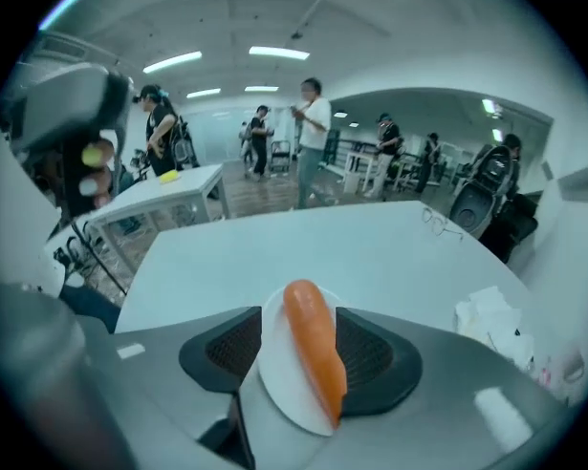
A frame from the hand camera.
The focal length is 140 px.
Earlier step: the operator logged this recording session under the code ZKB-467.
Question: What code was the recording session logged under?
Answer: ZKB-467

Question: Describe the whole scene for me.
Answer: A gripper is reaching over a white table towards an orange, carrot-like item on a white plate. Crumpled white tissue and a pair of glasses are also on the table. Behind it is a large room with ceiling lights, another white table and several people standing about, some wearing backpacks.

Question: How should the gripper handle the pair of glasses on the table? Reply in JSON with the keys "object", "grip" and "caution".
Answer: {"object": "glasses", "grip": "light pinch on the frame", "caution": "avoid squeezing the lenses or bending the thin arms"}

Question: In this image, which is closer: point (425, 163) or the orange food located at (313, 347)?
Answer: The orange food located at (313, 347)

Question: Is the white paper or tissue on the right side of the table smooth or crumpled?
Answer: Crumpled

